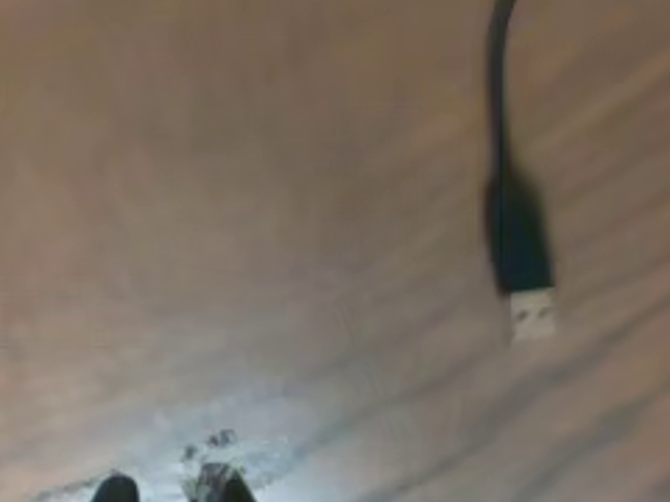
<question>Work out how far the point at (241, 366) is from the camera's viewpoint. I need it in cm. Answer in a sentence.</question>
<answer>Seen from the camera, the point at (241, 366) lies at a depth of 28.7 cm.</answer>
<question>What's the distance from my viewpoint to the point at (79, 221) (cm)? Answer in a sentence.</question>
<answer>The camera sees the point at (79, 221) at a depth of 28.2 cm.</answer>
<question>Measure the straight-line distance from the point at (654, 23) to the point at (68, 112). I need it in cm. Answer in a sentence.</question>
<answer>The point at (68, 112) lies at a distance from the point at (654, 23) of about 17.1 cm.</answer>
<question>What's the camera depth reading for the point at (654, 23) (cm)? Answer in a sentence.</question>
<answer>From the viewpoint of this photo, the point at (654, 23) is 27.1 cm away.</answer>
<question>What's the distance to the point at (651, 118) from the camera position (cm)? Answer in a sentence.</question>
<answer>Looking through the camera, the point at (651, 118) is about 27.4 cm away.</answer>
